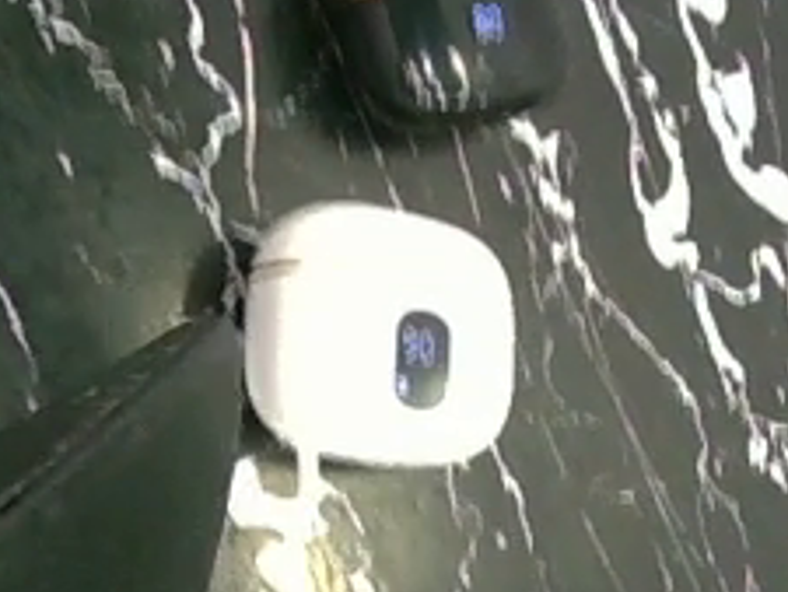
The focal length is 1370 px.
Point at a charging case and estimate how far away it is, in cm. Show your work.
Position in the image: (383, 320)
Edges: (379, 208), (379, 464)
Apparent size = 464 − 208 = 256 px
True size ≈ 4.5 cm
Distance from the camera = focal length × true size ÷ apparent size = 1370 × 4.5 ÷ 256 = 24.1 cm
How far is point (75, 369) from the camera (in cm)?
22.2
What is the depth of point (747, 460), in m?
0.329
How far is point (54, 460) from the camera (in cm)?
10.1
